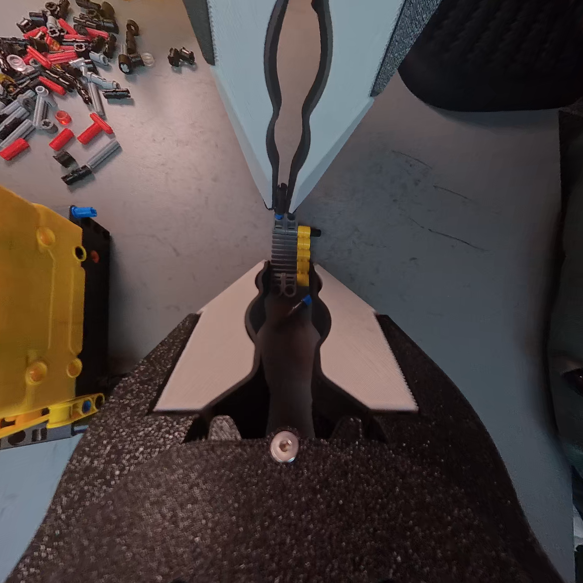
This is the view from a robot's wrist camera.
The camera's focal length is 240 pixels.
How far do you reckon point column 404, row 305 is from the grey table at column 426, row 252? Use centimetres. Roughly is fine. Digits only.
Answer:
4
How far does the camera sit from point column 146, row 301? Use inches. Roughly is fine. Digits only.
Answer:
6
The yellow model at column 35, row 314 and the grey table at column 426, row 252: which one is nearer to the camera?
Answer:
yellow model
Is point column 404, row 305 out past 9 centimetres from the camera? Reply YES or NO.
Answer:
YES
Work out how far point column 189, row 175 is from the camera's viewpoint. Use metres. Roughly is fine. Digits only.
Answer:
0.16
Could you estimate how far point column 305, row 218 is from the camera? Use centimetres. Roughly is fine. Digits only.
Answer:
17
